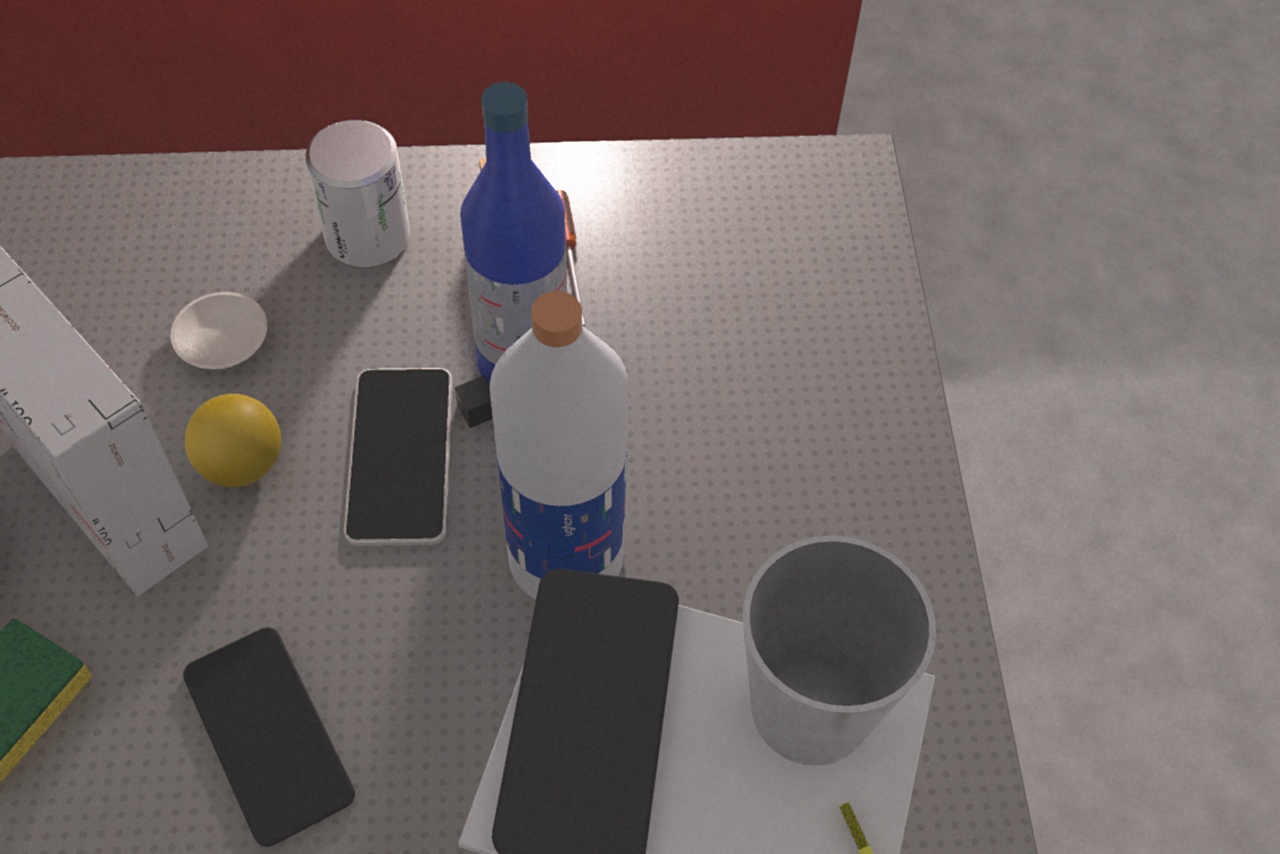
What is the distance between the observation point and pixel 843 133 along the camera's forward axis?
244.2cm

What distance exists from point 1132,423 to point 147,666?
1.523 m

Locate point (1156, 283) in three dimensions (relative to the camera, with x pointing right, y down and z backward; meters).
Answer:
(0.795, -0.221, -2.291)

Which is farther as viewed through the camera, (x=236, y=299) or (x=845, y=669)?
(x=236, y=299)

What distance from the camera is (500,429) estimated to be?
0.944 m

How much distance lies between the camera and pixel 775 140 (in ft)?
4.511

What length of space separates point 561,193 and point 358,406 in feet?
0.894

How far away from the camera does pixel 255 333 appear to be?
123.5 centimetres

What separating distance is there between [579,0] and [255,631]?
29.82 inches

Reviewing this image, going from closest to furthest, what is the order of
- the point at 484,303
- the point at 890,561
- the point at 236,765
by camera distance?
1. the point at 890,561
2. the point at 236,765
3. the point at 484,303

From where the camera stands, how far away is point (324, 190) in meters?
1.203

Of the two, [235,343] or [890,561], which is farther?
[235,343]

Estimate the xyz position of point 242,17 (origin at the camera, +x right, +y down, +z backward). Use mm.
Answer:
(-404, -416, -1512)

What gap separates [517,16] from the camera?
1.532 meters

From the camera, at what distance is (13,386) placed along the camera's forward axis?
970 millimetres

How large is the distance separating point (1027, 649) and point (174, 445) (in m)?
1.204

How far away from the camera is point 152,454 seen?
1012 mm
